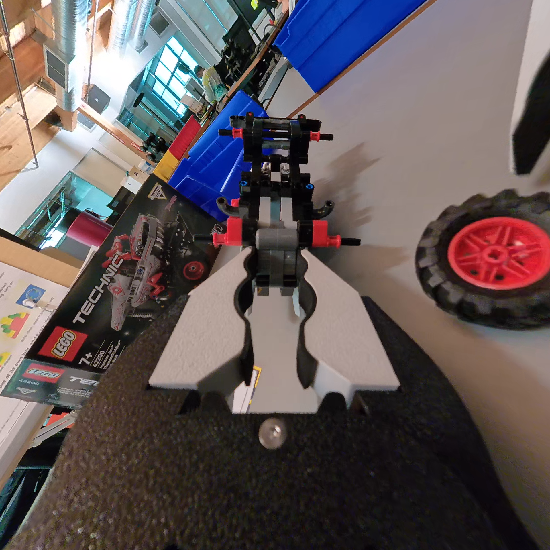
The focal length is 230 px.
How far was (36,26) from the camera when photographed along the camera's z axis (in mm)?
3988

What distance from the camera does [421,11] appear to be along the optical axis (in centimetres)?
29.6

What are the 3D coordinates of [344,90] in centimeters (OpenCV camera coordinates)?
(10.4, -27.7, 34.7)

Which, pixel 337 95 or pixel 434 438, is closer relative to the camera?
pixel 434 438

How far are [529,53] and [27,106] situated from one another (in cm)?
746.5

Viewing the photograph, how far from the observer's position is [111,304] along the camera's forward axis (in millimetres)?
278

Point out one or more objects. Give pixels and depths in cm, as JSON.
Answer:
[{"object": "red hub", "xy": [491, 265], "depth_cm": 9.4}, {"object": "lego set box", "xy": [119, 282], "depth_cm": 28.6}, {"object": "grey table", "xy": [416, 125], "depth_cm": 20.1}]

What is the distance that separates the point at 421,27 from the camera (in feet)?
0.905

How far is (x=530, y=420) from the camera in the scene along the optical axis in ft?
0.277

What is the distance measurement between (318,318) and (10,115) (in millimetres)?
7406

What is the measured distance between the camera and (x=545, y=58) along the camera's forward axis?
84mm

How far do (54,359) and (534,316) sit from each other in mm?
368

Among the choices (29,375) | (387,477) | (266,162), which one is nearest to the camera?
(387,477)

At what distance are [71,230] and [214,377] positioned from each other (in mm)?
544

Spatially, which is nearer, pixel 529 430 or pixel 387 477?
pixel 387 477

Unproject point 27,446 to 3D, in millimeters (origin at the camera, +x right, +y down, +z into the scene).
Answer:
(-322, 223, 300)

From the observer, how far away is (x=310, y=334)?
79 mm

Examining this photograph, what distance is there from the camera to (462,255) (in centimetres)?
10.4
